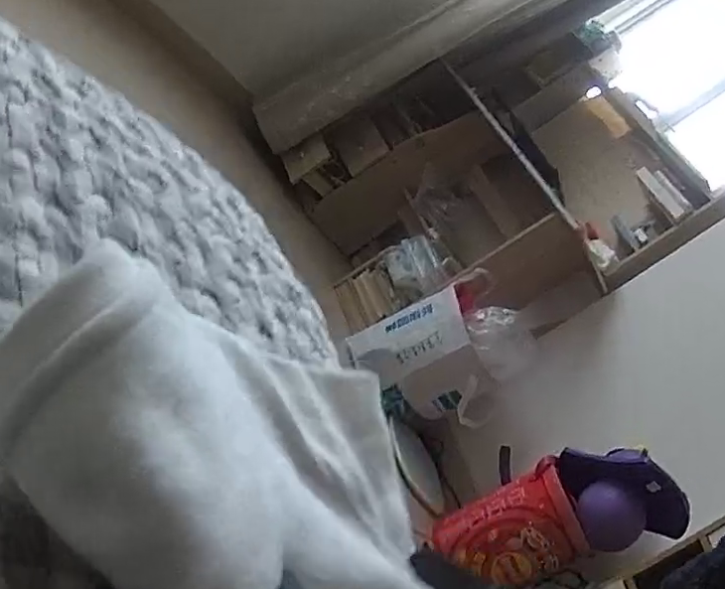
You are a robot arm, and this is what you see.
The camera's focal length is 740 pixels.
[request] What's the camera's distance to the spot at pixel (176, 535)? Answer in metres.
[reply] Estimated at 0.12 meters.
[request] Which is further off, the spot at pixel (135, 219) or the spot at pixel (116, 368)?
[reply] It's the spot at pixel (135, 219).
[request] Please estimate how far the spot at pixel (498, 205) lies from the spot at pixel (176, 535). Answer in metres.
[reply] Around 2.41 meters.
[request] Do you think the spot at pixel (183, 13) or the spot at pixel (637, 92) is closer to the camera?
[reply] The spot at pixel (183, 13) is in front.
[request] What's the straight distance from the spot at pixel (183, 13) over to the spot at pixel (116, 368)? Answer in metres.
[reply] About 2.33 meters, straight-line.
